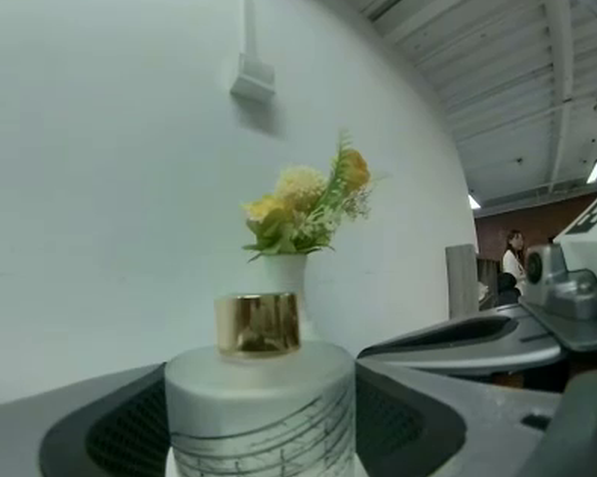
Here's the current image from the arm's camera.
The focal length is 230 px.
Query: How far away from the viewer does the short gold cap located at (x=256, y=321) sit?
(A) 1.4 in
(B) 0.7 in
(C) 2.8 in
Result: (C) 2.8 in
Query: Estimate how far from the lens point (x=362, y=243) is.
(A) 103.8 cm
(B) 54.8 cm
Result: (B) 54.8 cm
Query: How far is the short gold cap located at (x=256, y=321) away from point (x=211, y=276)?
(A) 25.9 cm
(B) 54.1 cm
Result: (A) 25.9 cm
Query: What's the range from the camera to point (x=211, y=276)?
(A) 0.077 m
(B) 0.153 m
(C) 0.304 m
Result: (C) 0.304 m
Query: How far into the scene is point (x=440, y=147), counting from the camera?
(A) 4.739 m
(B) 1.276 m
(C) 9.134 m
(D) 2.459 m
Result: (B) 1.276 m
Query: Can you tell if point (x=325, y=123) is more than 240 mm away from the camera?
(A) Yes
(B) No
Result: (A) Yes
